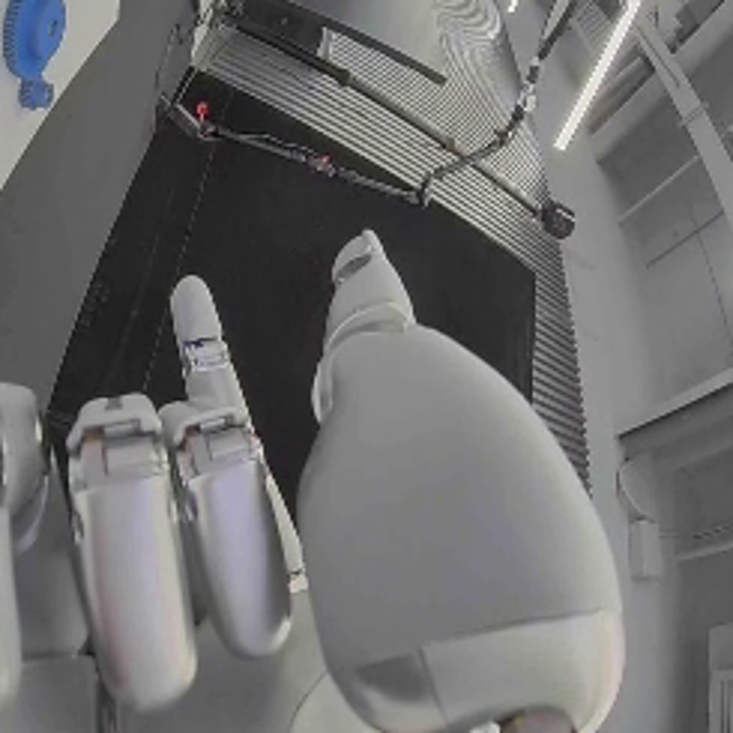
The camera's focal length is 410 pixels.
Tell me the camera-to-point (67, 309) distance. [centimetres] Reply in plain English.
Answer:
43.7 centimeters from the camera.
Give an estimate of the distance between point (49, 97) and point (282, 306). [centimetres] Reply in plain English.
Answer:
I'd say 77.2 centimeters.
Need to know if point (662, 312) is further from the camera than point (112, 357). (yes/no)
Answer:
yes
